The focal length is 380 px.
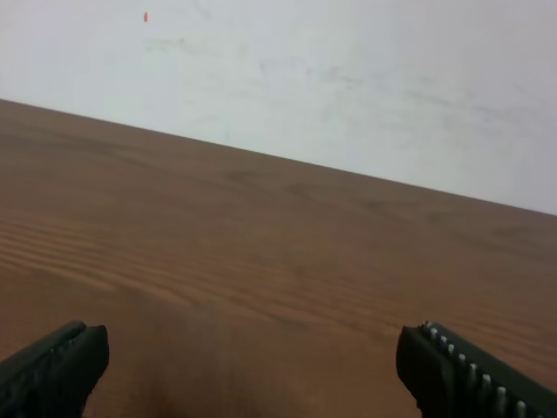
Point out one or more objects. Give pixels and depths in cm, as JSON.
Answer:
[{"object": "wall", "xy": [346, 81], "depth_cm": 56.4}]

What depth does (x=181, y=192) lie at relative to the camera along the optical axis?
1.529 feet

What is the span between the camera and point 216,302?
327 mm

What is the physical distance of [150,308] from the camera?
0.305 metres

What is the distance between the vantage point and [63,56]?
545mm

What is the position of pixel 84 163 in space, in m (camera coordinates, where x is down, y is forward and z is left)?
(-0.059, 0.472, 0.252)

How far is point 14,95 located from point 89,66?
143mm

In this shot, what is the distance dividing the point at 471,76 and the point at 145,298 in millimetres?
535

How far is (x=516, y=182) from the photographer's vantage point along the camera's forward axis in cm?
64.5

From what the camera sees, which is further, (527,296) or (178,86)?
(178,86)

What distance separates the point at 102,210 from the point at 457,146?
20.88 inches

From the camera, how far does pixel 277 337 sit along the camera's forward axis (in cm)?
31.1

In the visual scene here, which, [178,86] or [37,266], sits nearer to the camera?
[37,266]

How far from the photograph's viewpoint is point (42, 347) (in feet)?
0.243

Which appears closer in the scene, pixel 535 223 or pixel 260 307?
pixel 260 307

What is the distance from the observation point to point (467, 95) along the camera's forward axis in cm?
57.4

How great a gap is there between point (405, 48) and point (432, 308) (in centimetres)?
36.1

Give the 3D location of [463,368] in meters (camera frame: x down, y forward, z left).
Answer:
(0.032, 0.078, -0.037)
